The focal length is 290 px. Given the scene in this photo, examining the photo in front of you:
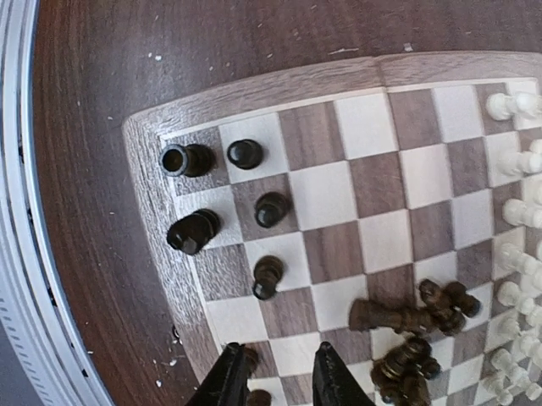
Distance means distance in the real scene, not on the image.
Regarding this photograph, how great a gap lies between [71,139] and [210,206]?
127 mm

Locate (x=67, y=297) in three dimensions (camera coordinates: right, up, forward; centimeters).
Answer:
(-17.3, -8.1, 18.7)

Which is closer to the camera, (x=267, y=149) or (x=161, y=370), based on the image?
(x=267, y=149)

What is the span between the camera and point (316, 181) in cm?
14.1

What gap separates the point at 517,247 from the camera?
134 millimetres

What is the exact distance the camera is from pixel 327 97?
13.5 cm

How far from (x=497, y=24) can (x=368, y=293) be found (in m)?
0.220

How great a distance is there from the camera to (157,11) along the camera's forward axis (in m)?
0.156

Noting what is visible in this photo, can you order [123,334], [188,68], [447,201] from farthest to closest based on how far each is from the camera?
[123,334] > [188,68] > [447,201]

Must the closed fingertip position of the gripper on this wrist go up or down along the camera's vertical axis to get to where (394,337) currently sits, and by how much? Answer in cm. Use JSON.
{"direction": "down", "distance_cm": 2.8}

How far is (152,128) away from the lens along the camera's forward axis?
14.1 centimetres

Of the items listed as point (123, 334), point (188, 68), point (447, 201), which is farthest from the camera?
point (123, 334)

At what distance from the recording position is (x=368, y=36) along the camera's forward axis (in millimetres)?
153

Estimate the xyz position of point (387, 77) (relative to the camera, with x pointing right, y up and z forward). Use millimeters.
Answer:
(58, 64, 132)

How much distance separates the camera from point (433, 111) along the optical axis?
0.133 meters

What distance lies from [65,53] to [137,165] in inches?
5.12

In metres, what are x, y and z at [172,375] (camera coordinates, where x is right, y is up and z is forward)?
(-0.082, -0.140, 0.190)

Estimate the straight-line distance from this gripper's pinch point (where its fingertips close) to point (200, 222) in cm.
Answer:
6.5

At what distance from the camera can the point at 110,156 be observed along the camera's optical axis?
0.170 meters

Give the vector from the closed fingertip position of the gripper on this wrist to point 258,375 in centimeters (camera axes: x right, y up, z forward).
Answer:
(-1.2, -5.5, 6.6)

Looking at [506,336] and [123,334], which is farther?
[123,334]

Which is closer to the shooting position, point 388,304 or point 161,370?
point 388,304

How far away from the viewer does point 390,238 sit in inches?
5.62

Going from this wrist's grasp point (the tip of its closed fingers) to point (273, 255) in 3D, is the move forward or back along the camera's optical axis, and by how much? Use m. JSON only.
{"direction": "forward", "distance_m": 0.055}

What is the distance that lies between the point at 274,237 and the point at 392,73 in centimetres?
10.6

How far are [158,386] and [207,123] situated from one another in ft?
0.694

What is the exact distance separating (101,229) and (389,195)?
0.186m
